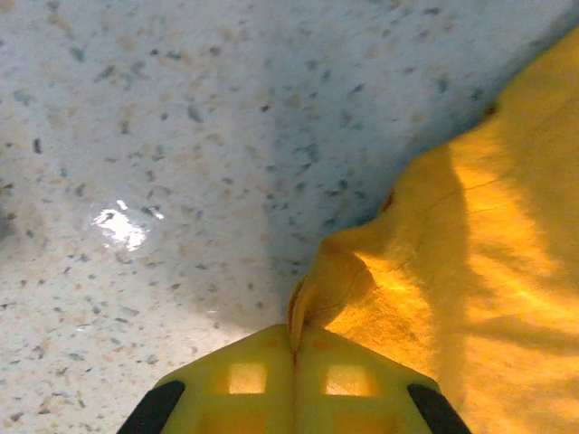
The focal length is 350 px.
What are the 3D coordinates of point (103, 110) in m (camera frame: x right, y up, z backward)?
(-0.041, 0.023, -0.077)

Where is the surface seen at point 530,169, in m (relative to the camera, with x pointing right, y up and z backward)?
(0.056, 0.011, -0.081)

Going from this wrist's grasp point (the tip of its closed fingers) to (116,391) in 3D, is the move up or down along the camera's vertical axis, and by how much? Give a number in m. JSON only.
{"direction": "down", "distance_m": 0.018}

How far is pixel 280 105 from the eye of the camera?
78mm

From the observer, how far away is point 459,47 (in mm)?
75

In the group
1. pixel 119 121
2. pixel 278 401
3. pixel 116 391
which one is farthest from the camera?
pixel 116 391

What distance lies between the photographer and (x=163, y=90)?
76 mm

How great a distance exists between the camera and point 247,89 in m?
0.077

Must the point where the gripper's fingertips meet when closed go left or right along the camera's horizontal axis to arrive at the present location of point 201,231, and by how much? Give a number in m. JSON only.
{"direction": "left", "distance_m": 0.023}

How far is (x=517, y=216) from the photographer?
0.283 ft

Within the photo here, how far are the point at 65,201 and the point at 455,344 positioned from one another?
0.110 m

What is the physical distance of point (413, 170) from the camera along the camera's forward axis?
8.2 centimetres

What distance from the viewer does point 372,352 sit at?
2.96 inches

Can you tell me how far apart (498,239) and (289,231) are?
2.10 inches

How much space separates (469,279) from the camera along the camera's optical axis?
93mm

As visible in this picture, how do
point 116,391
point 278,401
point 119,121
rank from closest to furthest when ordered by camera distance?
point 278,401 < point 119,121 < point 116,391

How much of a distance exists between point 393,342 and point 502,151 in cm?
5.7

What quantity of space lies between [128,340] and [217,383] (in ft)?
0.142

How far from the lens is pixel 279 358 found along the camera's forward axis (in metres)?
0.072

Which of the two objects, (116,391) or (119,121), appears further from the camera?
(116,391)

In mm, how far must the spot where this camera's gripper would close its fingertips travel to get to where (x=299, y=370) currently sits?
26

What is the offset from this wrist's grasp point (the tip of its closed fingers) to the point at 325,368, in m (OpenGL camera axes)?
(0.006, 0.004, 0.023)

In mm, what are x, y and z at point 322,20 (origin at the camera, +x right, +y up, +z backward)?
(7, 41, -73)

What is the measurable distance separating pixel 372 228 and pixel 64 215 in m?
0.075

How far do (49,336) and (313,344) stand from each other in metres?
0.074

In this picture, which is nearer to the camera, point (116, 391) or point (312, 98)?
point (312, 98)
